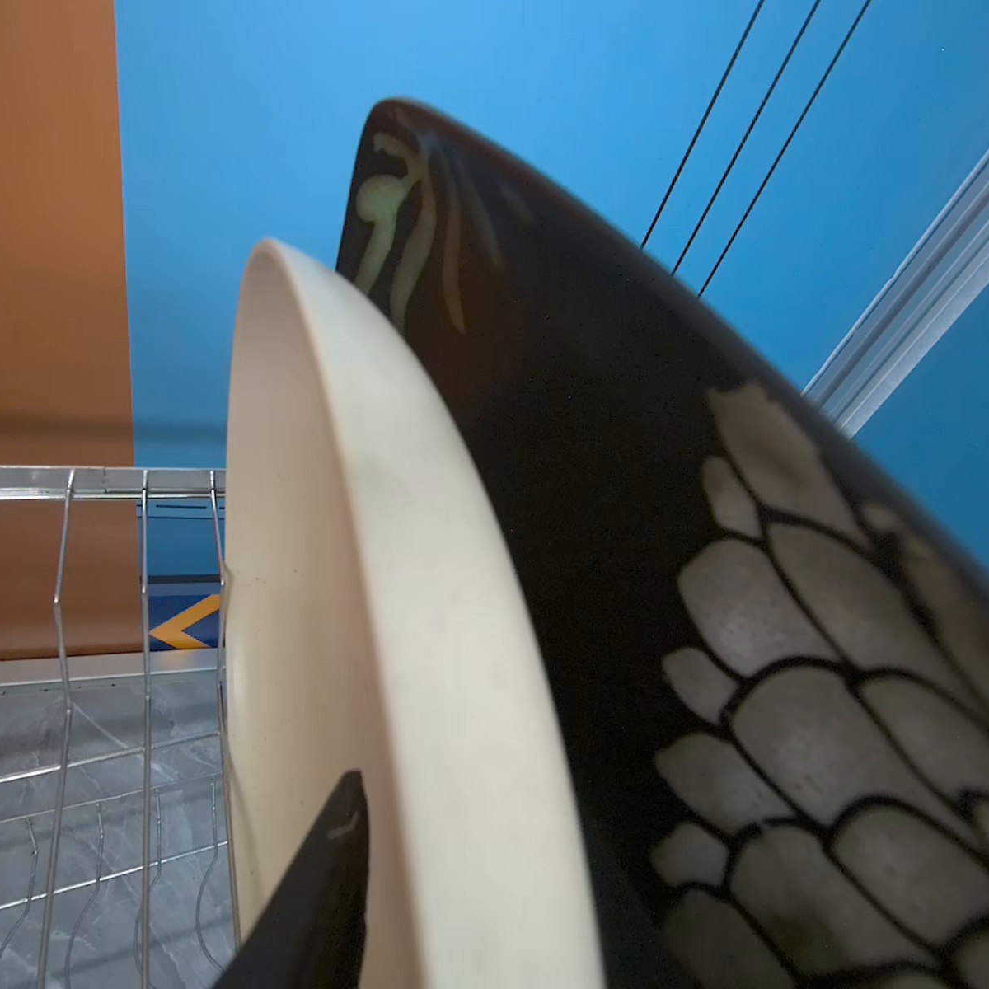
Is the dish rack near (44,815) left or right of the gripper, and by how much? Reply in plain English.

That's 0.284 metres to the left.

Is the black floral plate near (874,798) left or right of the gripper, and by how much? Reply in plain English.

That's 0.047 metres to the right.

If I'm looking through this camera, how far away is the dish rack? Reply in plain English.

0.392 metres, roughly.

